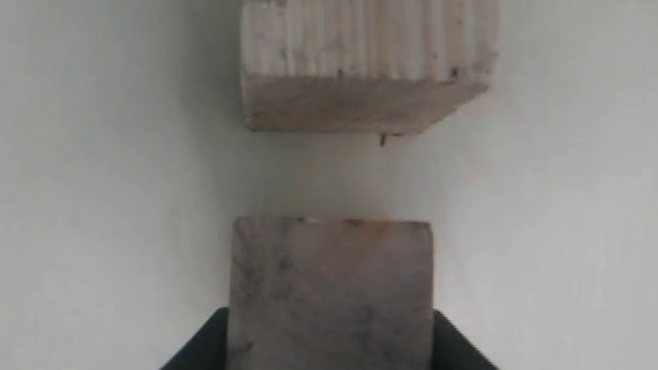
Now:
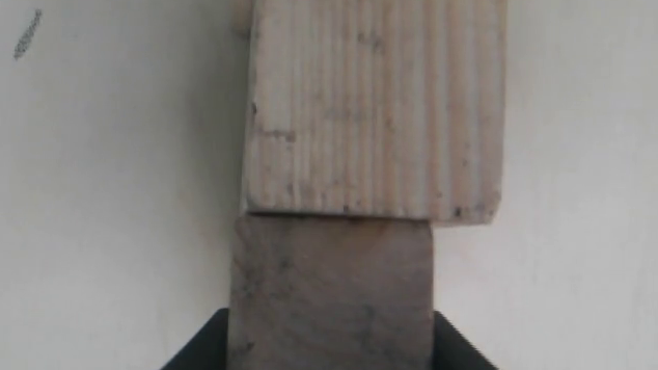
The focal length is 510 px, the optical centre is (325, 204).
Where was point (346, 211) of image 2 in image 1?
[340, 76]
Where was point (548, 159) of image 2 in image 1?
[558, 63]
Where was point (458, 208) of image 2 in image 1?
[454, 68]
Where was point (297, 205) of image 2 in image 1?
[291, 72]
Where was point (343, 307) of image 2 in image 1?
moved
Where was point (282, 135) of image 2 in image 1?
[273, 0]
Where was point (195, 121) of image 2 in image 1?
[198, 37]
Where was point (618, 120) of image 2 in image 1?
[629, 20]
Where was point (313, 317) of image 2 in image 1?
moved
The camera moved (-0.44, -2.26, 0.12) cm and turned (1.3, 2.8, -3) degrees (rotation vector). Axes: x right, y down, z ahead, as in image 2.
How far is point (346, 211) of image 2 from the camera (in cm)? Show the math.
Same point in image 1: (340, 76)
Lens distortion: small
Without the rotation = (340, 76) rotated by (-1.3, -2.8, 3) degrees = (321, 89)
Parallax in y = 89 − 211 = -122 px
Pixels from centre = 89 − 204 = -115 px
Depth = (focal length × move down − pixels from centre × move ahead) ÷ parallax = (510 × (-2.26) − (-115) × 0.12) ÷ (-122) = (-1152.6 − (-13.8)) ÷ (-122) = -1138.8 ÷ (-122) = 9.3 cm
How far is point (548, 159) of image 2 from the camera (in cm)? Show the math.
Same point in image 1: (558, 63)
Lens distortion: small
Without the rotation = (558, 63) rotated by (-1.3, -2.8, 3) degrees = (534, 90)
Parallax in y = 90 − 159 = -69 px
Pixels from centre = 90 − 204 = -114 px
Depth = (focal length × move down − pixels from centre × move ahead) ÷ parallax = (510 × (-2.26) − (-114) × 0.12) ÷ (-69) = (-1152.6 − (-13.68)) ÷ (-69) = -1138.92 ÷ (-69) = 16.5 cm
